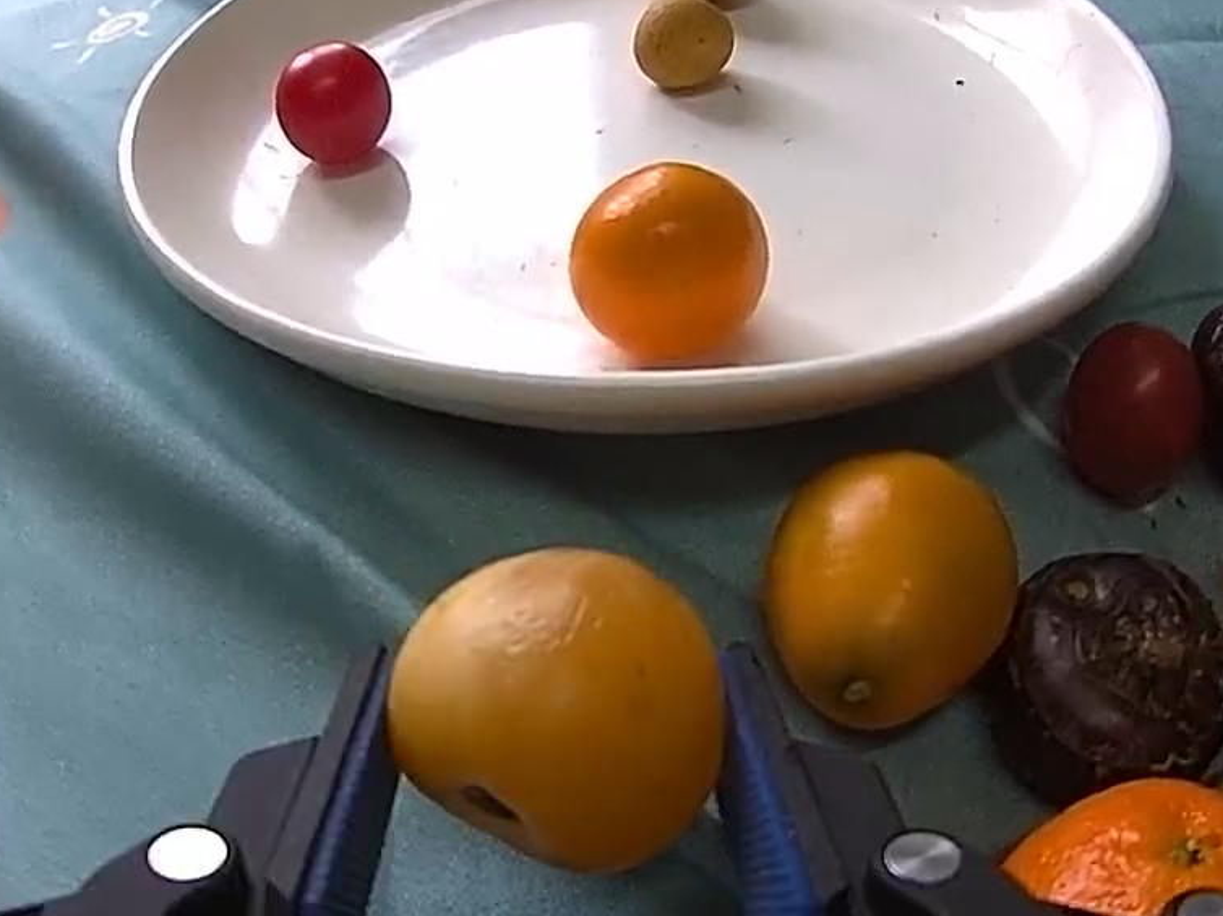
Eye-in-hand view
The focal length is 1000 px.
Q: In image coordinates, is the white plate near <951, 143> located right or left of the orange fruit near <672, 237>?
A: right
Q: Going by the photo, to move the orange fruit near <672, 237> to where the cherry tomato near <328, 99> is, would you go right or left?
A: left
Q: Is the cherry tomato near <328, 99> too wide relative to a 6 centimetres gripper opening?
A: No
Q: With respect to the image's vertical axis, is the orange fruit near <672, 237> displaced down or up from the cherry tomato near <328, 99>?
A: down
